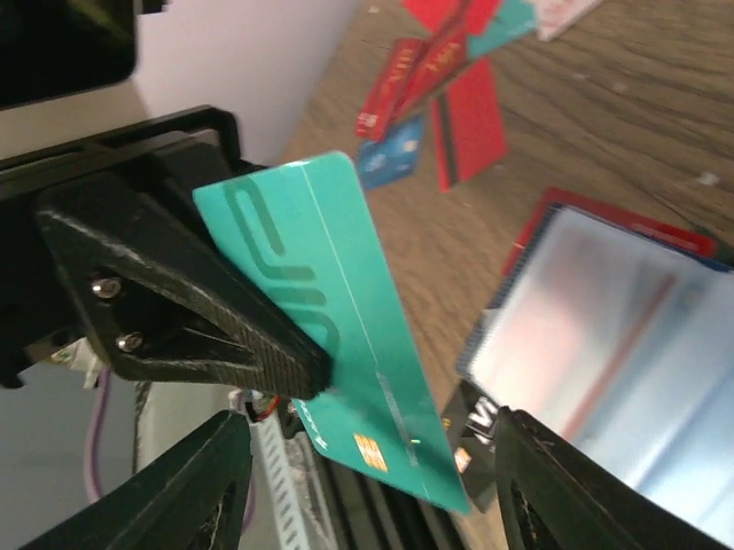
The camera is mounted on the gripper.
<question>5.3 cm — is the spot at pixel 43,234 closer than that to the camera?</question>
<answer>Nope.</answer>
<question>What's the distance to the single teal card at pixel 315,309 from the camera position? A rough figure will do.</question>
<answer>Approx. 10 cm.</answer>
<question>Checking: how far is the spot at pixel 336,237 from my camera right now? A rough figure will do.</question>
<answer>Approx. 8 cm.</answer>
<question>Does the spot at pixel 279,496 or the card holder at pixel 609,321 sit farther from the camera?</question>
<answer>The spot at pixel 279,496.</answer>
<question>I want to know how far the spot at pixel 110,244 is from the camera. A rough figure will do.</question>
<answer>Approx. 10 cm.</answer>
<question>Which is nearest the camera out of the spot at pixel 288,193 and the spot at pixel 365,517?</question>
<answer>The spot at pixel 288,193.</answer>
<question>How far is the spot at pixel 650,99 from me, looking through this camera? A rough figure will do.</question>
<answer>Approx. 20 cm.</answer>
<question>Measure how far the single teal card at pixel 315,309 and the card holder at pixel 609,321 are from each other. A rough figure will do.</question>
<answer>Approx. 14 cm.</answer>
